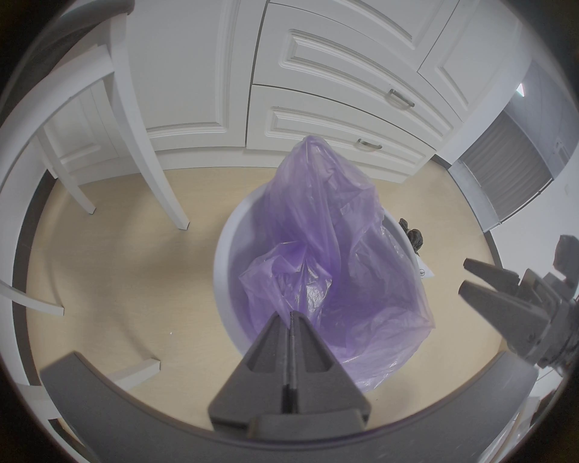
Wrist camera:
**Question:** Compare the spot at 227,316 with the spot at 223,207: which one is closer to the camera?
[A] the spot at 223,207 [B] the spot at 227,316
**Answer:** [B] the spot at 227,316

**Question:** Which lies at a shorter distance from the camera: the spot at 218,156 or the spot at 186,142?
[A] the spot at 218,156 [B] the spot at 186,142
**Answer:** [B] the spot at 186,142

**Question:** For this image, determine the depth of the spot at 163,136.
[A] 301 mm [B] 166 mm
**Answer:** [A] 301 mm

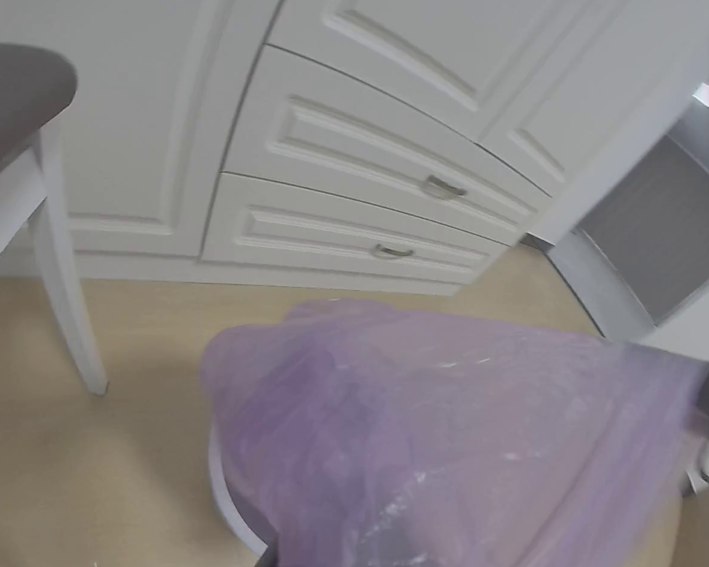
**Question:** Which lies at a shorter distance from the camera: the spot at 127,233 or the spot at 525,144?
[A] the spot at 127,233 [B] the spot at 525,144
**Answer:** [A] the spot at 127,233

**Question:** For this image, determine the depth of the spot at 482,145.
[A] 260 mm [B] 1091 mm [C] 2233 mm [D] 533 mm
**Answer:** [D] 533 mm

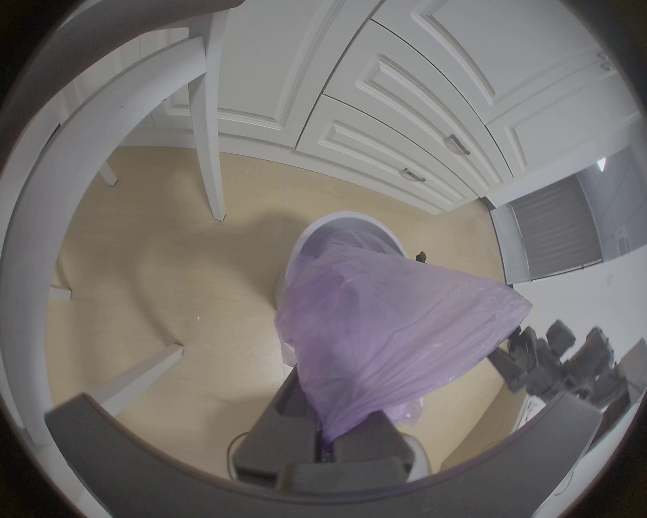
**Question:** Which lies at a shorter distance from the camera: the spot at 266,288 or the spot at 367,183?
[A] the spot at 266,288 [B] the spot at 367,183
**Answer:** [A] the spot at 266,288

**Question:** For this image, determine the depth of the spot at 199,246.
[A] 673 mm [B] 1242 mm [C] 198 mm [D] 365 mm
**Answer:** [D] 365 mm

